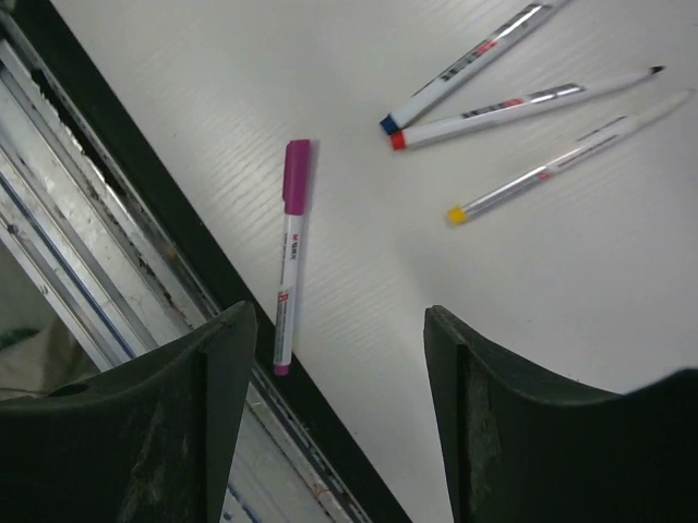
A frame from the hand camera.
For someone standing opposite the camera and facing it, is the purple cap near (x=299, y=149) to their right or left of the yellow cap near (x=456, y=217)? right
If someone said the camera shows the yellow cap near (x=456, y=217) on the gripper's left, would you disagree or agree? disagree
